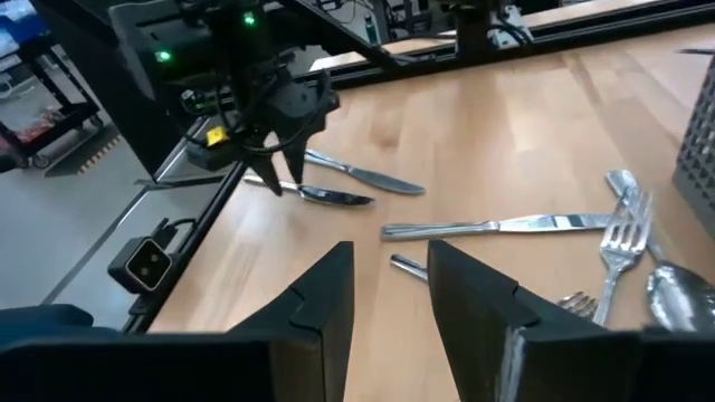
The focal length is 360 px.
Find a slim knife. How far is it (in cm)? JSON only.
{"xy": [534, 223], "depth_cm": 32.9}
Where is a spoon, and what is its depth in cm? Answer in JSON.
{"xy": [682, 294], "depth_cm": 24.4}
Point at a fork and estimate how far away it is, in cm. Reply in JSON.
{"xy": [623, 240], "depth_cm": 29.0}
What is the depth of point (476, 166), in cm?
41.4
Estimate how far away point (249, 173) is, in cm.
54.2
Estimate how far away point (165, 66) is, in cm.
30.2
